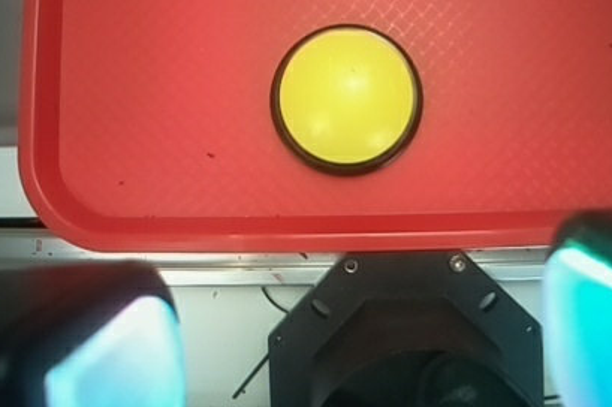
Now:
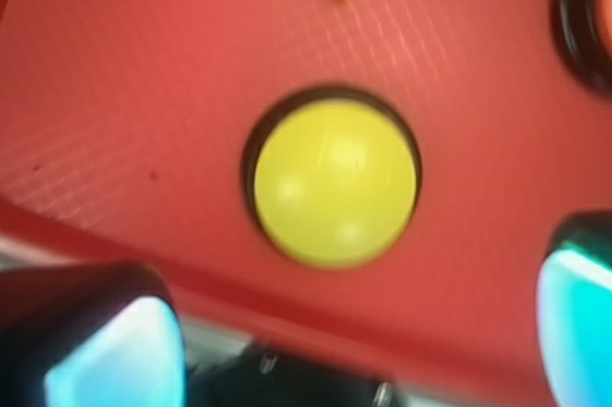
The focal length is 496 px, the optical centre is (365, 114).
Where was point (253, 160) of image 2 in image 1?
[278, 110]
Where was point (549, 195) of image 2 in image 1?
[537, 56]
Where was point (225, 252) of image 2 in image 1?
[288, 196]
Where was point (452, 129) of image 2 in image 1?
[432, 33]
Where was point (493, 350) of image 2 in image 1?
[544, 204]
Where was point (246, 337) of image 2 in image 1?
[328, 257]
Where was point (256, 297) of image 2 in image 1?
[325, 222]
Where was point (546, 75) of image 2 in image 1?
out of view
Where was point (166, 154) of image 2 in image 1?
[216, 135]
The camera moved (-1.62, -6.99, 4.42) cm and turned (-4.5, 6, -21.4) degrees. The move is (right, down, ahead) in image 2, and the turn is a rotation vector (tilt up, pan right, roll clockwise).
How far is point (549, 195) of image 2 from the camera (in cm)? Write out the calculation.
In image 1: (537, 56)
Lens distortion: small
Corrected for the turn = (537, 56) rotated by (4.5, -6, 21.4) degrees = (499, 76)
Shift in y = 76 - 195 = -119 px
Pixels from centre = 76 - 114 = -38 px
Depth = (focal length · move down - pixels from centre · move ahead) / shift = (496 · (-6.99) - (-38) · 4.42) / (-119) = (-3467.04 - (-167.96)) / (-119) = -3299.08 / (-119) = 27.7 cm
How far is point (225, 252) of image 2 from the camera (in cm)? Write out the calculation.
In image 1: (288, 196)
Lens distortion: small
Corrected for the turn = (288, 196) rotated by (4.5, -6, 21.4) degrees = (218, 115)
Shift in y = 115 - 252 = -137 px
Pixels from centre = 115 - 114 = 1 px
Depth = (focal length · move down - pixels from centre · move ahead) / shift = (496 · (-6.99) - 1 · 4.42) / (-137) = (-3467.04 - 4.42) / (-137) = -3471.46 / (-137) = 25.3 cm
